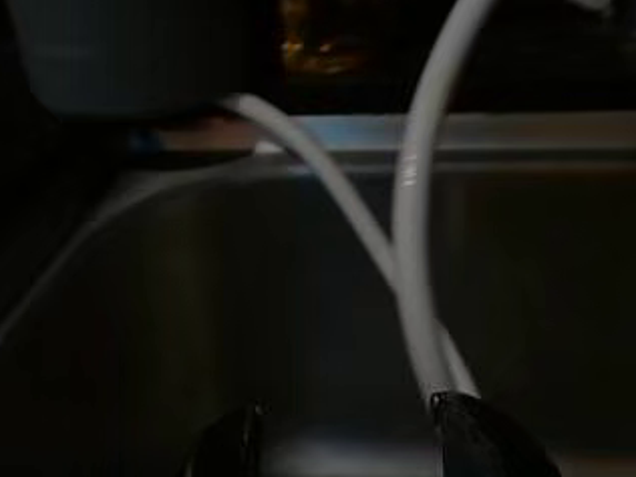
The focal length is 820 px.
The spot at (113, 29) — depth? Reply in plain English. The spot at (113, 29) sits about 14.3 inches away.
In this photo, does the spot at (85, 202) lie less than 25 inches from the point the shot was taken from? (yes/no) yes
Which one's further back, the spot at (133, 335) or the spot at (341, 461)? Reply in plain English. The spot at (341, 461) is deeper.
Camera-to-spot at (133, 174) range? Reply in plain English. That's 15.7 inches.
